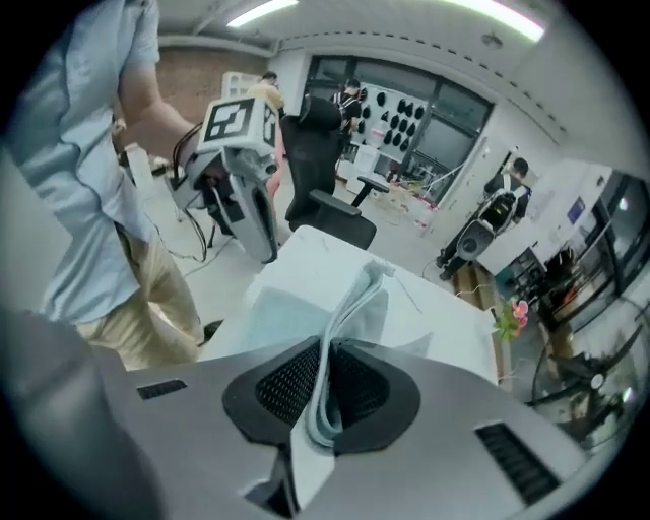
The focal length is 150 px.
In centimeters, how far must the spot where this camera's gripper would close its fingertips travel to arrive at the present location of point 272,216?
17.0

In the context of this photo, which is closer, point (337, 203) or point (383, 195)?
point (337, 203)

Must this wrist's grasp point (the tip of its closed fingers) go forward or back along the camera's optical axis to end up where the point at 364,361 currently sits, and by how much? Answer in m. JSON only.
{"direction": "back", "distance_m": 0.032}

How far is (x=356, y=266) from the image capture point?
14.06 inches

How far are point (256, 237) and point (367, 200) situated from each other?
279.4 centimetres

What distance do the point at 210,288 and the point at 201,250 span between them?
42.3cm

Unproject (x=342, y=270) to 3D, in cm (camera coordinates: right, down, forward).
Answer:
(3.7, 1.6, 33.6)

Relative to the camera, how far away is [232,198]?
140 millimetres

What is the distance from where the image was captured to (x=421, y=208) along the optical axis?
2.120 metres

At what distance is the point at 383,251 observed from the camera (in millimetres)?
1762

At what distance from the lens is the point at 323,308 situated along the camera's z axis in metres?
0.267

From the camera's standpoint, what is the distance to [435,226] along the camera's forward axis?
2.061 meters

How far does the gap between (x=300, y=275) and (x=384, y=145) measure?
130.49 inches

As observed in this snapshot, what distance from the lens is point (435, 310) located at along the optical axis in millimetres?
332

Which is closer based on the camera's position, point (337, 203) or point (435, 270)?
point (337, 203)

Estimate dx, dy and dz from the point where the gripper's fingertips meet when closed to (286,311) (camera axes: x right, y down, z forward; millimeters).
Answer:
(-57, 26, 138)

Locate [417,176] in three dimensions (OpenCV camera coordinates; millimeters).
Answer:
(1692, -1607, 2357)

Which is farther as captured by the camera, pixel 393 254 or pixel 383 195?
pixel 383 195

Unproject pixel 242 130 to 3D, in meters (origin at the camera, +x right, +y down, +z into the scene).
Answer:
(-0.077, -0.123, 0.105)

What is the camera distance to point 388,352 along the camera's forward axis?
79mm

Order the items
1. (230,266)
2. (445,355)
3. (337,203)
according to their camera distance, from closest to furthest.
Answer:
(445,355)
(337,203)
(230,266)

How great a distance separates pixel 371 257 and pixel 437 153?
3.055 meters

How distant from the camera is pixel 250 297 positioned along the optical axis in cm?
24.1

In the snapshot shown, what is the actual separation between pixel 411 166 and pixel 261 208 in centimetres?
320.5

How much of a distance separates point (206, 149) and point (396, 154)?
10.899 feet

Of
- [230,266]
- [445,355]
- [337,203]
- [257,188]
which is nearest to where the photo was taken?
[257,188]

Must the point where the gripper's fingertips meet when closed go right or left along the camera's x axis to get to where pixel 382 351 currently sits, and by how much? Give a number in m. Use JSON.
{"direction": "right", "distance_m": 0.041}
